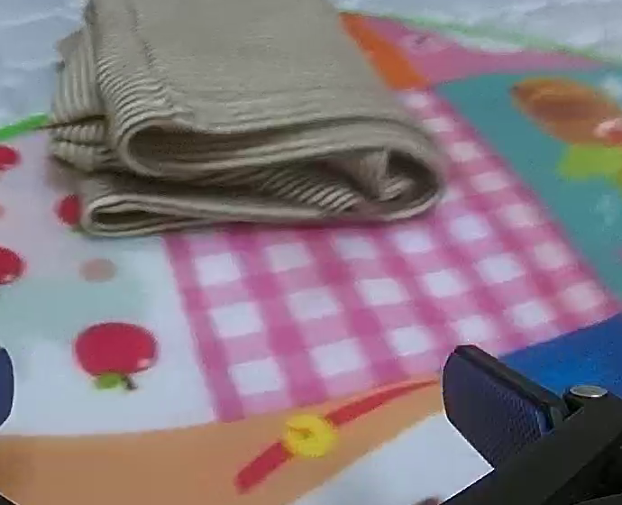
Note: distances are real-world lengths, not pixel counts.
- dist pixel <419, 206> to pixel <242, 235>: 8 cm.
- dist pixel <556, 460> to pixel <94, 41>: 26 cm.
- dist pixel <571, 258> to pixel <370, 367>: 12 cm.
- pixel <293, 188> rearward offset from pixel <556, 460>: 20 cm.
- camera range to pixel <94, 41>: 28 cm.
